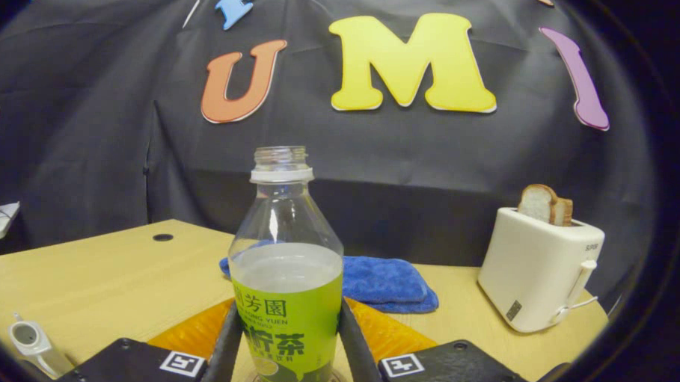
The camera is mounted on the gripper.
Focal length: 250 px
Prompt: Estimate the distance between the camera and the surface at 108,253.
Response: Approx. 34.6 centimeters.

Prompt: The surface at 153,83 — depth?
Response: Approx. 77.6 centimeters.

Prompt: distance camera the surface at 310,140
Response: Approx. 53.7 centimeters.

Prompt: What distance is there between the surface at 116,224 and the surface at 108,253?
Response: Approx. 51.8 centimeters.

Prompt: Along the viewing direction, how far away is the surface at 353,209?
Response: Approx. 51.0 centimeters.

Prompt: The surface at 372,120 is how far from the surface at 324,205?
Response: Approx. 23.4 centimeters.

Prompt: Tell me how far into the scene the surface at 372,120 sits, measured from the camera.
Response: Approx. 48.9 centimeters.

